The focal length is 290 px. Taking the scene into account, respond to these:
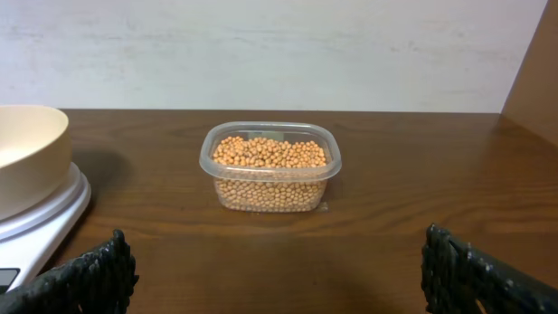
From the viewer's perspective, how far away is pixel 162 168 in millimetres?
420

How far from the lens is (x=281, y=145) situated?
15.00 inches

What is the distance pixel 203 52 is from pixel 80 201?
343 millimetres

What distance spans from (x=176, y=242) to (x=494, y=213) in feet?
1.209

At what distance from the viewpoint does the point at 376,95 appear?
619 millimetres

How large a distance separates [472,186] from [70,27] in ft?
2.270

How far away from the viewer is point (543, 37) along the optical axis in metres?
0.573

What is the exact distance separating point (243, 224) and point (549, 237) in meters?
0.337

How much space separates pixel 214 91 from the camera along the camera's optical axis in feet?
1.924

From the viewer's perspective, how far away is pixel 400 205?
0.364 metres

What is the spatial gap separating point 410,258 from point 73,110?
25.80 inches

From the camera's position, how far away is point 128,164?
1.403 feet

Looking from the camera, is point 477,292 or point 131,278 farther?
point 131,278

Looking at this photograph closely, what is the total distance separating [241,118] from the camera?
0.572m

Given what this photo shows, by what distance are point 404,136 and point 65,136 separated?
1.639 feet

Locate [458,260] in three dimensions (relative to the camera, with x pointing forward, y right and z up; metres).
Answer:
(0.076, 0.046, -0.026)

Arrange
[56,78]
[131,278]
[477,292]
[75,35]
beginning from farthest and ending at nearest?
1. [56,78]
2. [75,35]
3. [131,278]
4. [477,292]

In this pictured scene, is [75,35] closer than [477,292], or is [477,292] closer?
[477,292]

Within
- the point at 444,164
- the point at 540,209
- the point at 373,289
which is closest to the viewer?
the point at 373,289

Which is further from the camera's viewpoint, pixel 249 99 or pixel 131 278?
pixel 249 99

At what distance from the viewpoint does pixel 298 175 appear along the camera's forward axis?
0.299 metres

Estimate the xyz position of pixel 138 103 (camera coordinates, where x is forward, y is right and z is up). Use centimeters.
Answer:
(58.5, -28.4, 10.8)

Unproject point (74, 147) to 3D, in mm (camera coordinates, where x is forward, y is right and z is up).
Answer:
(469, -335, 16)
